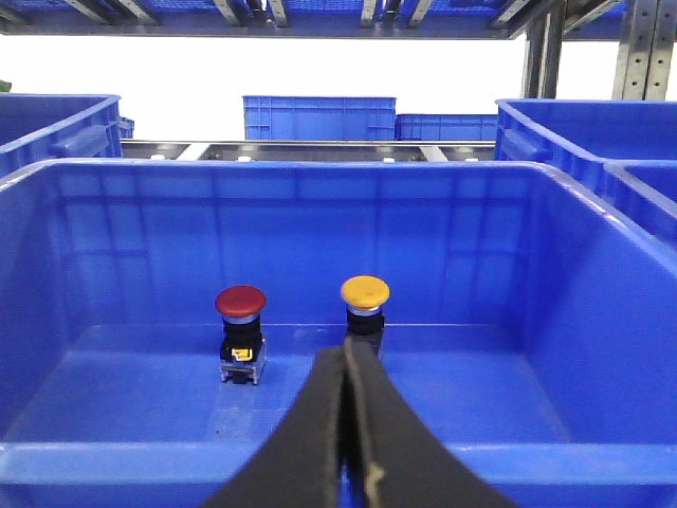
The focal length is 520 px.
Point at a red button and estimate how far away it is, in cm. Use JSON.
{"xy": [240, 302], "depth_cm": 40.3}
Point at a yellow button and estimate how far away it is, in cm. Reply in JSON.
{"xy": [365, 291], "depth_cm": 40.8}
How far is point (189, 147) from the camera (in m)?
1.070
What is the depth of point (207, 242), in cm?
46.1
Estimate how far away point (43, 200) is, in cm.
42.4
